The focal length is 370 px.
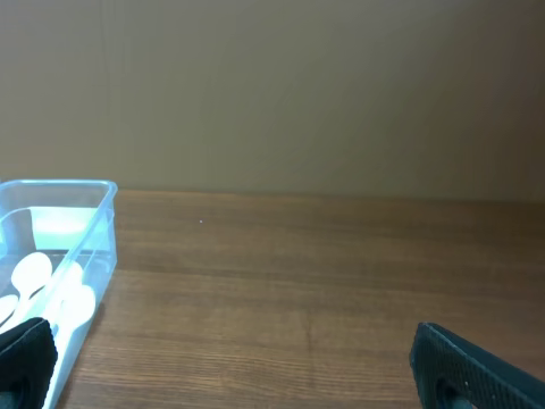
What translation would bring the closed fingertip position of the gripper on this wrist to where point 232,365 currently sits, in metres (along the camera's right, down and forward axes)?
(-0.024, 0.101, 0.215)

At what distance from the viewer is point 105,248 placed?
373mm

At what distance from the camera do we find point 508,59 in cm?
56.6

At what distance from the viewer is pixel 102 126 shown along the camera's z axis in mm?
568

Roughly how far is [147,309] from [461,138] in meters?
0.539

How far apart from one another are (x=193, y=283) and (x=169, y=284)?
0.086 feet

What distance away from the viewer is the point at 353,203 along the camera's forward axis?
24.60 inches

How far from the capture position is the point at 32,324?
0.081 meters

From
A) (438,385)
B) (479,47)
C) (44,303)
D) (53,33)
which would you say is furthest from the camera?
(479,47)

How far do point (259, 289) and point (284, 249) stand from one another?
89 mm

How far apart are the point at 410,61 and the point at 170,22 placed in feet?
1.151

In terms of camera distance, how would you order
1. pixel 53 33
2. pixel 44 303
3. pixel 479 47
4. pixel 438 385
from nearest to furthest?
1. pixel 438 385
2. pixel 44 303
3. pixel 53 33
4. pixel 479 47

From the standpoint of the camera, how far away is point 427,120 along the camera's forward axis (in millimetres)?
600

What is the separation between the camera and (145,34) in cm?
51.2

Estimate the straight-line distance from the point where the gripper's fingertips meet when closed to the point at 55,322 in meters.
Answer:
0.220

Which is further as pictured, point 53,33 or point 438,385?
point 53,33

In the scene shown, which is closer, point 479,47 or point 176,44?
point 176,44

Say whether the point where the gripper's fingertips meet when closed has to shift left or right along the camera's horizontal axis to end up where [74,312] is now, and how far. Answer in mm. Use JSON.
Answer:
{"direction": "left", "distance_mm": 162}

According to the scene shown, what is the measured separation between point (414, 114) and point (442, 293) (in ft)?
0.961

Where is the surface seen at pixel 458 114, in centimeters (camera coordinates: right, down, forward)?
(28.4, -13.9, 59.8)

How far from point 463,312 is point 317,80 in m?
0.361

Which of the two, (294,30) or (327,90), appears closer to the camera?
(294,30)

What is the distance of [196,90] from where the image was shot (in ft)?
1.815

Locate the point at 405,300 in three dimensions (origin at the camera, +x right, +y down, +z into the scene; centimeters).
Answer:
(14.1, 10.3, 41.0)

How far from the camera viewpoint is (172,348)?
318mm

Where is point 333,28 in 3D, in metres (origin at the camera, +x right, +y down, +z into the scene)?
(0.084, -0.247, 0.529)

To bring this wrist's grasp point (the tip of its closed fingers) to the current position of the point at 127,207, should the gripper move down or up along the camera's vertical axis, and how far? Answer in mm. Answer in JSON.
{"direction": "up", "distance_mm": 30}
